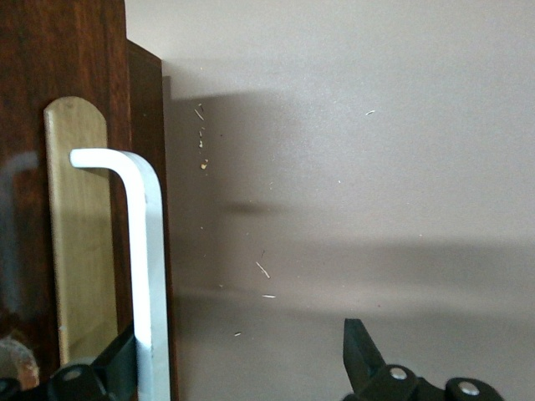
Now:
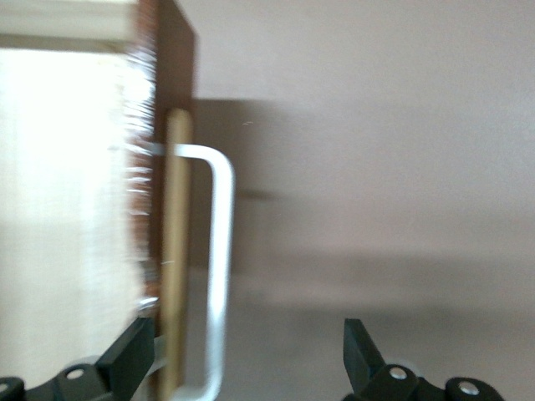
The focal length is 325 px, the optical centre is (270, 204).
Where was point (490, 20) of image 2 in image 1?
out of view
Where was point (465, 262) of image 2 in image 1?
out of view
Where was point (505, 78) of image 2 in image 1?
out of view
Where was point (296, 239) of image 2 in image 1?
[447, 265]
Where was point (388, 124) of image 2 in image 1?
out of view
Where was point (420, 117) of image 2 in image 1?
out of view
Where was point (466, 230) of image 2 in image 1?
out of view
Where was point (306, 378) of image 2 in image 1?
out of view
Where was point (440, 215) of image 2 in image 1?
out of view
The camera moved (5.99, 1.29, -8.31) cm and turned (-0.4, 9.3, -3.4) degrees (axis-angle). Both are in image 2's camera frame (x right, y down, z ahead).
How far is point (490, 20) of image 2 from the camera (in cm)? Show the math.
In image 1: out of view, so can't triangulate
Depth by eye ~ 29.8 cm
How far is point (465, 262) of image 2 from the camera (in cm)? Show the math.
In image 1: out of view, so can't triangulate
Depth by eye ~ 31.7 cm
